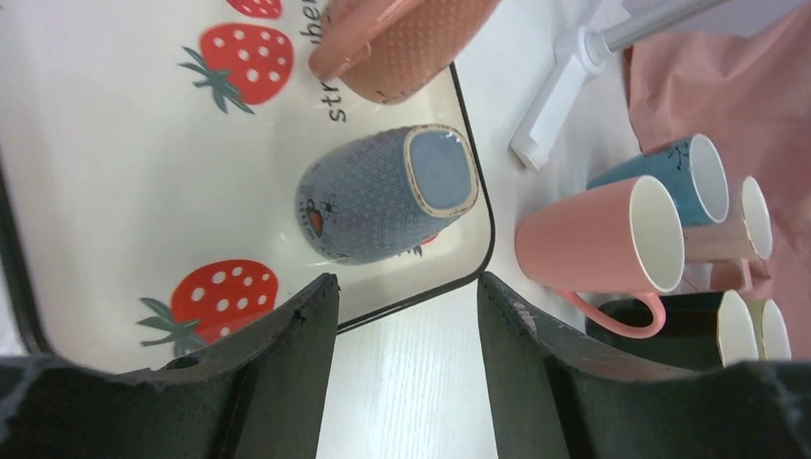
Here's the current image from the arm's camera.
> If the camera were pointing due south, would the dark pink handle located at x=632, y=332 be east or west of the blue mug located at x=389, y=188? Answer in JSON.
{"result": "west"}
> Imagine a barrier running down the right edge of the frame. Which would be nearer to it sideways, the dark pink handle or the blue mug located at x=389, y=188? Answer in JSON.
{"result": "the dark pink handle"}
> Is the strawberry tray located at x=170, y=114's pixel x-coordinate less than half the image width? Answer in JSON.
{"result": "yes"}
